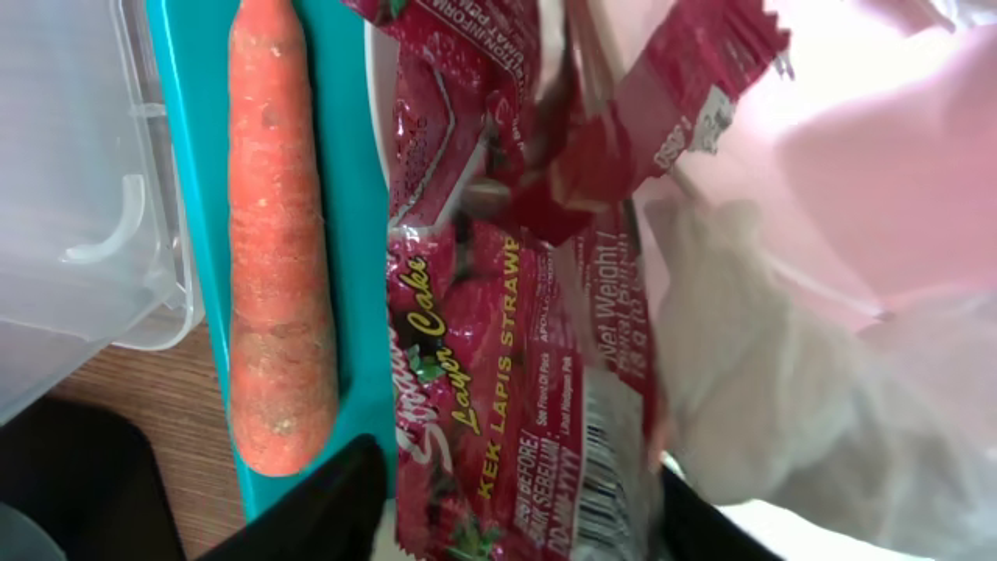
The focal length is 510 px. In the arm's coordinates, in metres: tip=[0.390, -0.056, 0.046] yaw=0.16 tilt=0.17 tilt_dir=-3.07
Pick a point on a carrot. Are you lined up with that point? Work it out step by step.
Carrot: pixel (282, 349)
Where the gripper would land: (494, 461)
Gap right in the image ~ -0.059 m
Gap up in the image ~ 0.001 m
Image right, in the arm's axes = (cos(yaw), sin(yaw)) = (cos(0.16), sin(0.16)) = (0.987, 0.159)
Image up, in the arm's axes = (-sin(yaw), cos(yaw)) = (-0.159, 0.987)
Move = gap right * image right + gap up * image up = -0.059 * (0.987, 0.159) + 0.001 * (-0.159, 0.987) = (-0.058, -0.008) m
Target = tip + move = (0.390, -0.056) + (-0.058, -0.008) = (0.332, -0.064) m
Distance to move = sqrt((-0.058)**2 + (-0.008)**2) = 0.059 m
Lined up (within 0.02 m)? 0.059 >= 0.02, so no
